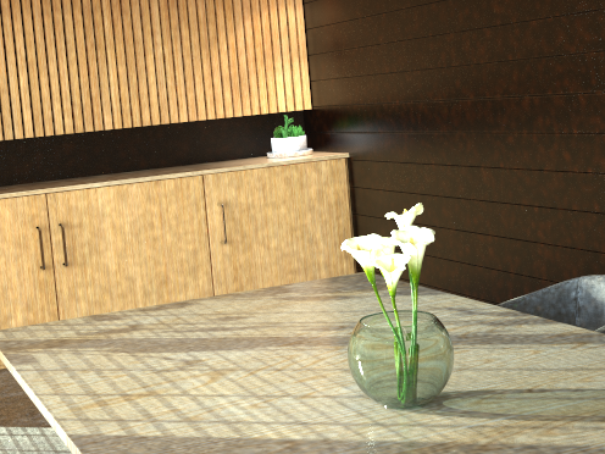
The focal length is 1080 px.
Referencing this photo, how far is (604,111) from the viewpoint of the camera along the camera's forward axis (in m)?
5.94

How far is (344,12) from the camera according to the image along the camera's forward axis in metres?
8.49

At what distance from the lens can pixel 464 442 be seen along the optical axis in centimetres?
275

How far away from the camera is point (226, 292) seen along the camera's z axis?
332 inches

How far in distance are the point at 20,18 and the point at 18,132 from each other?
2.89 feet

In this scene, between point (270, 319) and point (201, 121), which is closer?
point (270, 319)

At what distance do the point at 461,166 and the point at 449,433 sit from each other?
4.61 metres

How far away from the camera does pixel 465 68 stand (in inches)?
279

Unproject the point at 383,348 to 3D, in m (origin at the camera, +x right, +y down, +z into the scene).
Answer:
(0.22, 0.32, 2.96)

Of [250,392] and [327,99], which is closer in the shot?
[250,392]

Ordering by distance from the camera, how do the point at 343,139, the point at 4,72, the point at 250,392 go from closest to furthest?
the point at 250,392, the point at 4,72, the point at 343,139

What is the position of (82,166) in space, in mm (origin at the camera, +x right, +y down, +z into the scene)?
(-1792, -490, 8687)

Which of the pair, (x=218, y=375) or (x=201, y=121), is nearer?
(x=218, y=375)

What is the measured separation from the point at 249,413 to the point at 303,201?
18.3 ft

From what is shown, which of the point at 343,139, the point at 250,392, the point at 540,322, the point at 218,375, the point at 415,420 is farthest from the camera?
the point at 343,139

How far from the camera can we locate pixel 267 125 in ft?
30.6

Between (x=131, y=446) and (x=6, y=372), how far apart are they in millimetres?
5069

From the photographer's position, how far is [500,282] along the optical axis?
7065 millimetres

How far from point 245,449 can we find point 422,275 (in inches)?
207

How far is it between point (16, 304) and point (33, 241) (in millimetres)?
476

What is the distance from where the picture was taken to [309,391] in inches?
130

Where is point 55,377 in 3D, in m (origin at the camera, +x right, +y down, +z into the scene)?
(-0.84, 0.52, 3.67)

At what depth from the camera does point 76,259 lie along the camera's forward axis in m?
7.92
